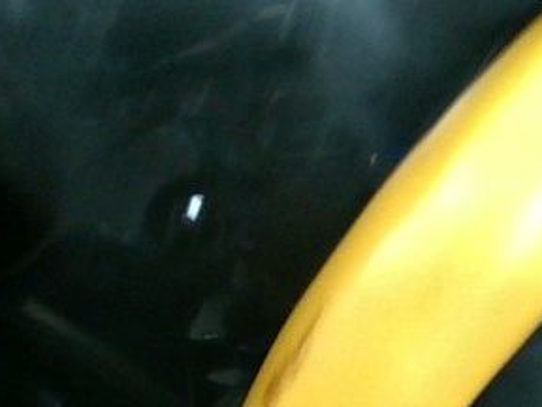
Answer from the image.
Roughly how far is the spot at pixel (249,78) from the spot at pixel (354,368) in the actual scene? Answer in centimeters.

6.8 cm

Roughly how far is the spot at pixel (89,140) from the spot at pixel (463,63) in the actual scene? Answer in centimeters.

7.9 cm

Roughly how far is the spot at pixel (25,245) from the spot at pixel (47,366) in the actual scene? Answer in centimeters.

2.8 cm

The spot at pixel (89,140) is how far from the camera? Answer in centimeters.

16.1 cm

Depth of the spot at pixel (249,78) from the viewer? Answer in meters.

0.152 m

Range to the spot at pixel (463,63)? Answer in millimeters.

143 mm

